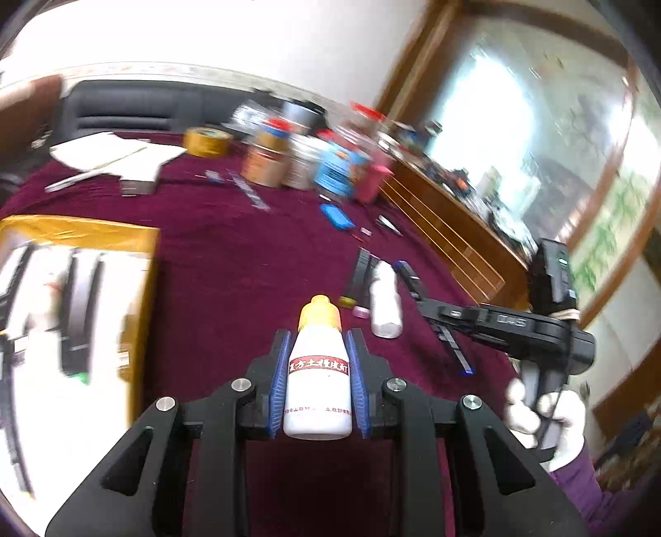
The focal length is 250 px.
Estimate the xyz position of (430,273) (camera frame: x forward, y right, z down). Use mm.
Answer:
(491, 232, 3)

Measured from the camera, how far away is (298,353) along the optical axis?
10.0 cm

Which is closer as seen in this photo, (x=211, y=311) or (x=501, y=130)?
(x=211, y=311)

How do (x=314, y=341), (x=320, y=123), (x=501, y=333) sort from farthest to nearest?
(x=320, y=123) > (x=501, y=333) > (x=314, y=341)

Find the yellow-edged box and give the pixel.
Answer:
[83,289]

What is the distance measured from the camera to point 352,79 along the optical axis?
1.447m

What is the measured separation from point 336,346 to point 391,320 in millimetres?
201

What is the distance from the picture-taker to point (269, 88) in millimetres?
1344

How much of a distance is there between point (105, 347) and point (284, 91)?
70.28 inches

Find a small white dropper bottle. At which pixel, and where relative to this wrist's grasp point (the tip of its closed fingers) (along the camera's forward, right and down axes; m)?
(318, 384), offset (-0.046, 0.000, 0.005)

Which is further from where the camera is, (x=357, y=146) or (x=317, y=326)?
(x=357, y=146)

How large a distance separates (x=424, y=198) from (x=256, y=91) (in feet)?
3.932

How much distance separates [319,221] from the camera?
0.461 metres

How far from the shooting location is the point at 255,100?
124.1cm

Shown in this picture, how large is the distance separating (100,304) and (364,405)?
0.776 feet

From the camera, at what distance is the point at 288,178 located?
513 mm

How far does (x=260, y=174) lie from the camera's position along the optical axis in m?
0.459

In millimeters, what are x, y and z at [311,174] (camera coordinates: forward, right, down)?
(526, -14, -213)

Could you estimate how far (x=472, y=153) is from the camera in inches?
44.23

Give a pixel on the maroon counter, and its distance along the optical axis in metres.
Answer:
(231,264), 0.289 metres
